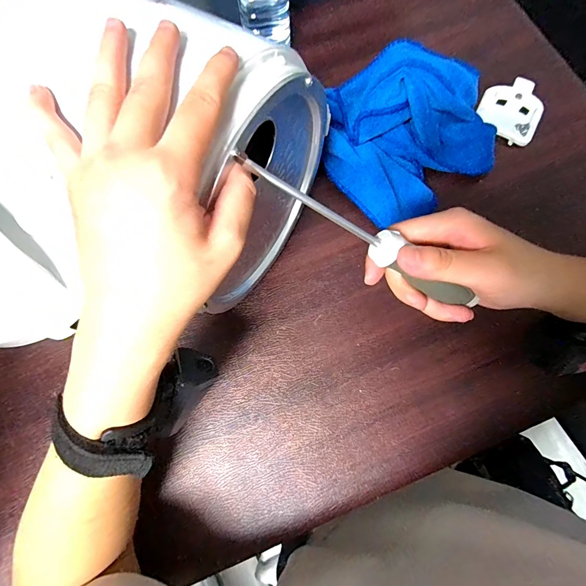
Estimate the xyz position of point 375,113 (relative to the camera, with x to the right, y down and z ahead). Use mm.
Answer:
(82, -179, 332)

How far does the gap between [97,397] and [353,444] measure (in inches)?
9.17

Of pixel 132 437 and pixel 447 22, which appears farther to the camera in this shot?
pixel 447 22

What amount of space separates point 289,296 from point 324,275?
0.045m

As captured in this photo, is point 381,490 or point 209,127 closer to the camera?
point 209,127

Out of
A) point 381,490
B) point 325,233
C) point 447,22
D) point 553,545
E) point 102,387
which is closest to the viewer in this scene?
point 102,387

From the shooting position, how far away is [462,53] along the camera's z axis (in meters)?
0.465

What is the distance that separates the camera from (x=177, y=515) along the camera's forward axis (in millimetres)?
307

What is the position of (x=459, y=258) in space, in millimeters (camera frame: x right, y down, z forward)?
(97, -20, 193)

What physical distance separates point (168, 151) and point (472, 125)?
0.350m

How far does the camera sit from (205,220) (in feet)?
0.555

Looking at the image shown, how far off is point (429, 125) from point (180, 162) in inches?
12.34

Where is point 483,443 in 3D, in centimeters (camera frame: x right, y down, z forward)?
(18.2, 14.4, 31.8)

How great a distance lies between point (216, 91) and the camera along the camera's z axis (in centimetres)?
15.3

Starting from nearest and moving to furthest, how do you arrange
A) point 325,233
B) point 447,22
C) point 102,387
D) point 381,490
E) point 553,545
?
point 102,387 → point 553,545 → point 381,490 → point 325,233 → point 447,22

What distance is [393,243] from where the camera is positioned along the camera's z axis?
0.207m

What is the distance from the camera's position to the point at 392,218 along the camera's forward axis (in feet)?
1.163

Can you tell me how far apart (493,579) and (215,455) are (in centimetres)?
23.2

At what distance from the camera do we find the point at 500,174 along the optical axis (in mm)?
400

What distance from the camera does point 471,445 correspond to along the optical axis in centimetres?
31.9

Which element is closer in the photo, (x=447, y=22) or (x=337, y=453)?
(x=337, y=453)

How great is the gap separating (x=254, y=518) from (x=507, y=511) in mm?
218

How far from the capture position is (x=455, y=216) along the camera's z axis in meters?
0.212
